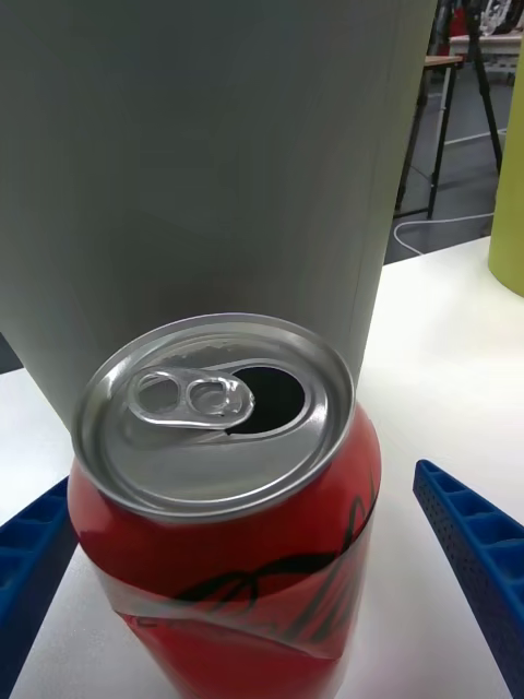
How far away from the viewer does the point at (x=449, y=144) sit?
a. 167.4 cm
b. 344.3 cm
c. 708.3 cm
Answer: b.
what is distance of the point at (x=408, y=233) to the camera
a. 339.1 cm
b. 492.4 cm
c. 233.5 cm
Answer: c.
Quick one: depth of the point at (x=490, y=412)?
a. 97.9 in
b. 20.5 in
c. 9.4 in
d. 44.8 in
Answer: c.
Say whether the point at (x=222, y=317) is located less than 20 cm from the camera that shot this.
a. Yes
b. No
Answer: a.
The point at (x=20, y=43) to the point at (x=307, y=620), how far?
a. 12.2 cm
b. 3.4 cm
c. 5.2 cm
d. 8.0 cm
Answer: a.
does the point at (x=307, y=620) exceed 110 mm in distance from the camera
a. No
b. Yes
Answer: a.
